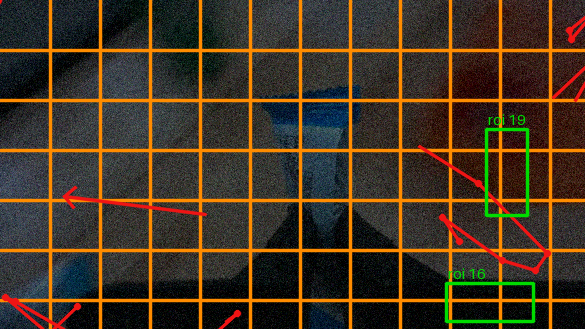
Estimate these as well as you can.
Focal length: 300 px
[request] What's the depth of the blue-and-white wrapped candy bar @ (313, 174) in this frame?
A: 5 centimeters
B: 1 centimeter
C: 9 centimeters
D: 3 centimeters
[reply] C
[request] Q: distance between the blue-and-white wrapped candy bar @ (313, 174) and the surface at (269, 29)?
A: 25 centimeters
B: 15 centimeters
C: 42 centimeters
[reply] A
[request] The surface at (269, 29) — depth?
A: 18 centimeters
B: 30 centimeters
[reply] B
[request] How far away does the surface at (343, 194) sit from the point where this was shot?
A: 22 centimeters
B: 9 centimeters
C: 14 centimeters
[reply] B
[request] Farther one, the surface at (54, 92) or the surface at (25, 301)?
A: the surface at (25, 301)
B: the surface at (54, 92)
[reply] B
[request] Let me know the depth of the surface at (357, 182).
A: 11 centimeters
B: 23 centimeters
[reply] B
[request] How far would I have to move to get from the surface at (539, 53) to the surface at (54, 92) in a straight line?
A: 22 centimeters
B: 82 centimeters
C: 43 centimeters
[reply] C
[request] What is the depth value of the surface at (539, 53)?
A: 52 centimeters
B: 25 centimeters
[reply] B
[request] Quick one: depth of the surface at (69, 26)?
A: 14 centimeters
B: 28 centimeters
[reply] B
